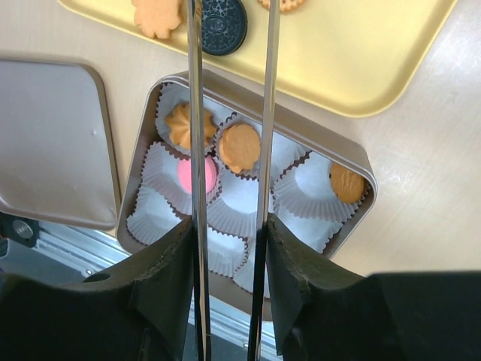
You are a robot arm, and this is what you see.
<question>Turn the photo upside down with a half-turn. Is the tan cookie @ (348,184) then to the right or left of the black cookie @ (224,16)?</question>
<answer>left</answer>
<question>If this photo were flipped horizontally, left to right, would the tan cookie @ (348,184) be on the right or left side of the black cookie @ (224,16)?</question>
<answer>left</answer>
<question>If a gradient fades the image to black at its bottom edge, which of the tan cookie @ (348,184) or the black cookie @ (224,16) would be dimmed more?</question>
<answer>the tan cookie</answer>
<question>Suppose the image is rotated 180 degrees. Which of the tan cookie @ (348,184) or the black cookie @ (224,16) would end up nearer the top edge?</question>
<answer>the tan cookie</answer>
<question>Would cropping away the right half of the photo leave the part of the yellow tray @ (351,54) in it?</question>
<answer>no</answer>
